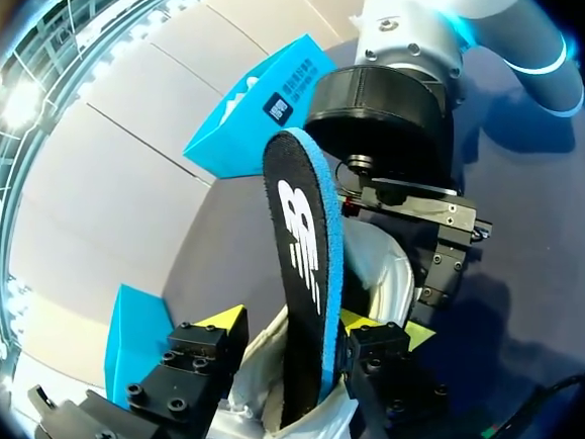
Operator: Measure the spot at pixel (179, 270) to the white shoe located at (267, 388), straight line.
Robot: 49.0 cm
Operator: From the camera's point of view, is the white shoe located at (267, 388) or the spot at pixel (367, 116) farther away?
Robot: The white shoe located at (267, 388)
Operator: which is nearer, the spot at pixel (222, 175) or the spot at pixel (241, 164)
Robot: The spot at pixel (241, 164)
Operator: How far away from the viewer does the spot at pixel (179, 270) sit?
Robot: 51.0 cm
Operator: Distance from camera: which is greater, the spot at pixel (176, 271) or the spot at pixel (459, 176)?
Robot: The spot at pixel (176, 271)
